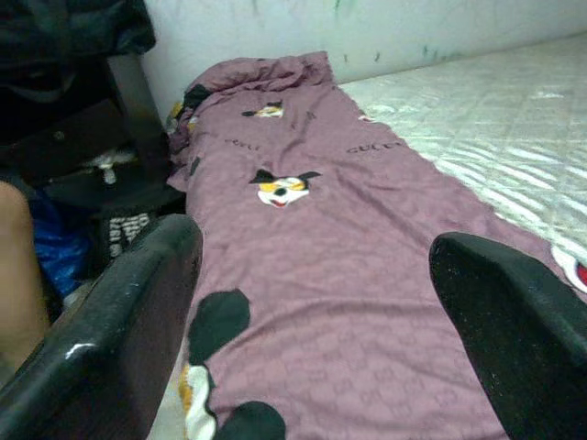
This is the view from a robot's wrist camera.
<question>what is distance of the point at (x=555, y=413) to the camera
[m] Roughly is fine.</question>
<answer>0.06 metres</answer>
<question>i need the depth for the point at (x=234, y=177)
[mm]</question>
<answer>738 millimetres</answer>
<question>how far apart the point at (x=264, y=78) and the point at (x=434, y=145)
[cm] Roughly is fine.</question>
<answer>68 centimetres</answer>
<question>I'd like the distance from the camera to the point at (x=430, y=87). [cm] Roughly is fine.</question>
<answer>114 centimetres</answer>
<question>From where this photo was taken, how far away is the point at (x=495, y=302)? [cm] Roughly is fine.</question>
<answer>7 centimetres</answer>
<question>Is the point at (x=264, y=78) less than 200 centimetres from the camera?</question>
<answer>yep</answer>
